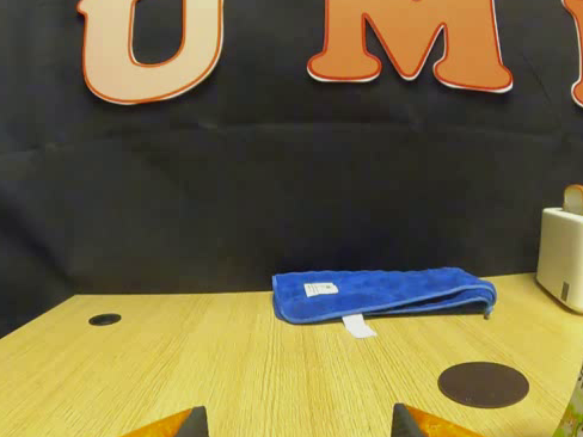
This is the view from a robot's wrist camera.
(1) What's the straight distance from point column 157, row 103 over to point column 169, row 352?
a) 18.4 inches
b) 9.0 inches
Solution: a)
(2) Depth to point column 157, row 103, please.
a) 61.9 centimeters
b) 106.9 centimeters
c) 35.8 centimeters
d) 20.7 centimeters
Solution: a)
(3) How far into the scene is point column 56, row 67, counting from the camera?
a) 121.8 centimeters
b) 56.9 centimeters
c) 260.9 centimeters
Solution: b)
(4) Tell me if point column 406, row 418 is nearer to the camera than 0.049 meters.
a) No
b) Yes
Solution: a)
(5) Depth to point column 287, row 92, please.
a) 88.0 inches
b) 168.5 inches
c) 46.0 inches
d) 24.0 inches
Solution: d)
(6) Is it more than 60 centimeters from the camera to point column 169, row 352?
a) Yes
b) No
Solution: b)
